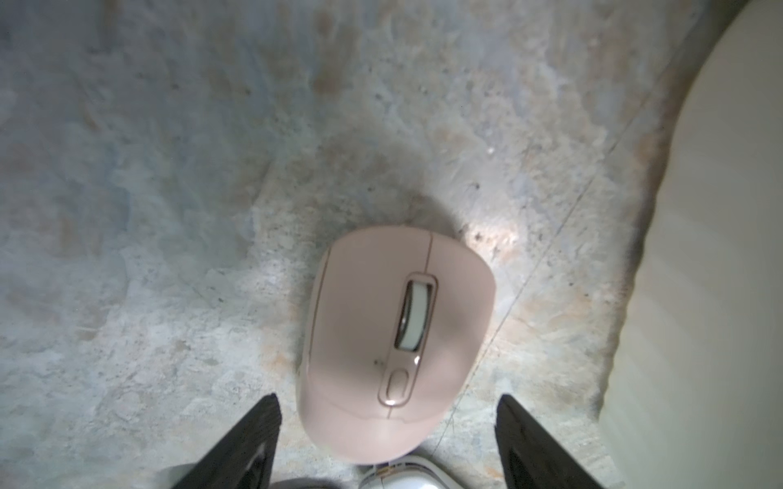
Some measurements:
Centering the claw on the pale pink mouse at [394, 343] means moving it 0.2 cm right and 2.6 cm up.
